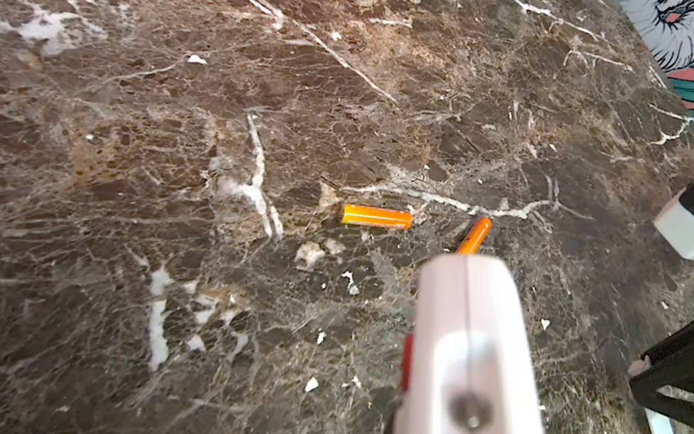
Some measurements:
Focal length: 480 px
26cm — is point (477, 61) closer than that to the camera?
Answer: no
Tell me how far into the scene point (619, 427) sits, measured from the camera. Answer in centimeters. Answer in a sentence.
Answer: Point (619, 427) appears at a camera distance of 29.5cm.
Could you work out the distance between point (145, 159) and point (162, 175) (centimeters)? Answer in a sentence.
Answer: A string stretched from point (145, 159) to point (162, 175) would measure 1.1cm.
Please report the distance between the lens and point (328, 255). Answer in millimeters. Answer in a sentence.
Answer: Point (328, 255) appears at a camera distance of 269mm.
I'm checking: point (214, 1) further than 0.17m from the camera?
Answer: yes
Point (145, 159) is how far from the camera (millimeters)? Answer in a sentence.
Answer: The distance between the lens and point (145, 159) is 254mm.
